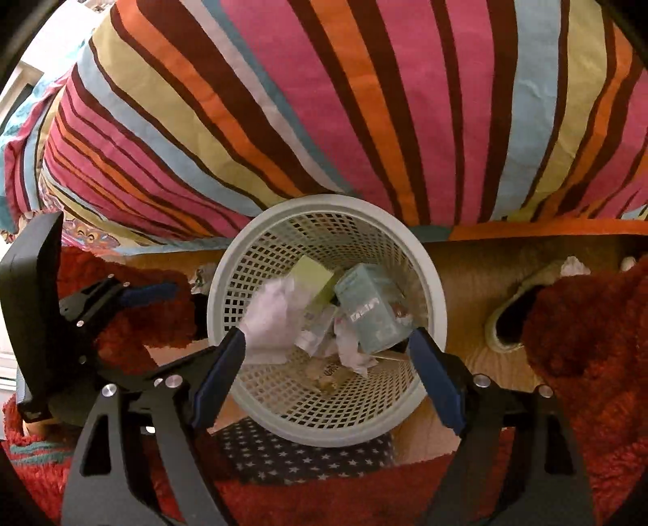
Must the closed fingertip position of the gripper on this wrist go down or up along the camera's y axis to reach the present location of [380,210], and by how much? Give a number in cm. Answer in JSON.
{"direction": "up", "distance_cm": 8.4}

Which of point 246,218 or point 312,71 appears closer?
point 312,71

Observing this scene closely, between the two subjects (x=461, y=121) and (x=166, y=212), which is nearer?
(x=461, y=121)

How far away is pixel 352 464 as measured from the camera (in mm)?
190

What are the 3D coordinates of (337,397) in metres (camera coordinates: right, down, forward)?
(0.010, 0.161, 0.273)

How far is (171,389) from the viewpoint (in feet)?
0.209

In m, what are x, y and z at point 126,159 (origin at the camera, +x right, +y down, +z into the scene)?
(-0.196, -0.102, 0.164)

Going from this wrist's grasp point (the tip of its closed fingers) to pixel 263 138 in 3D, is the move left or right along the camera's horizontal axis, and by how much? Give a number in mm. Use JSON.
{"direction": "left", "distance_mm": 47}

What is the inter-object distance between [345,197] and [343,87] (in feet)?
0.387

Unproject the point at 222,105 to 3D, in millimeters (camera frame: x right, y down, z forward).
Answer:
(-68, -101, 125)

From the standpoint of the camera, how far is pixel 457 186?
0.586ft

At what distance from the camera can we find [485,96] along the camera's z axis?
0.094 m

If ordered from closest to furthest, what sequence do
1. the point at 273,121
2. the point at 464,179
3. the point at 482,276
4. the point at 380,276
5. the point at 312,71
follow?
the point at 312,71
the point at 273,121
the point at 464,179
the point at 380,276
the point at 482,276

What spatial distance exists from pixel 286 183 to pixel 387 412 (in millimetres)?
219

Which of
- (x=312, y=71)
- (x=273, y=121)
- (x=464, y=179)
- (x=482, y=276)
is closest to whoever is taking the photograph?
(x=312, y=71)

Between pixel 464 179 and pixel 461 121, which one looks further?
pixel 464 179

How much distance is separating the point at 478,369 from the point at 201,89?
488 millimetres

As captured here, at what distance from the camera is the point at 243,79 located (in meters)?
0.106

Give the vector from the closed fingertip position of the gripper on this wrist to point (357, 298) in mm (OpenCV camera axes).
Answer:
(28, -1, 128)

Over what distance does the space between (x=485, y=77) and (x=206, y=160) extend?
0.673 feet

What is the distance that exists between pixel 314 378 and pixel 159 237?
0.353 metres

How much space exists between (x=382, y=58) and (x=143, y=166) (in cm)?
22.3

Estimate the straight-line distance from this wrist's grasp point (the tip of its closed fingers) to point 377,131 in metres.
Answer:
0.124

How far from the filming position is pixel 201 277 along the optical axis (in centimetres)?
46.8

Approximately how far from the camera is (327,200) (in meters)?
0.226

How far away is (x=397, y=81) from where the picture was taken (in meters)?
0.101

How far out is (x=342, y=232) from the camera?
0.278m
